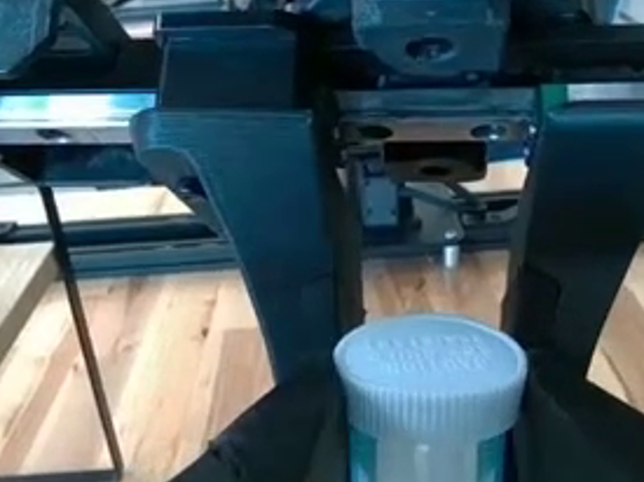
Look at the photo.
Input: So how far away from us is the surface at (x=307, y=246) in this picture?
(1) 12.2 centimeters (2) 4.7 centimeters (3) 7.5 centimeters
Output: 1
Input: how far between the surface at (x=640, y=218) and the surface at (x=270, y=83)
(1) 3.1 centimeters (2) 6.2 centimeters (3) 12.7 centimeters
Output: 2
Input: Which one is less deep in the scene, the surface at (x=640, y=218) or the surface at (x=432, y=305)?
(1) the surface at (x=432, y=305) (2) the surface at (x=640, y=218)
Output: 2
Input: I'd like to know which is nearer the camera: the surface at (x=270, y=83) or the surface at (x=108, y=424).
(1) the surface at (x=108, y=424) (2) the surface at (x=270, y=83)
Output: 2
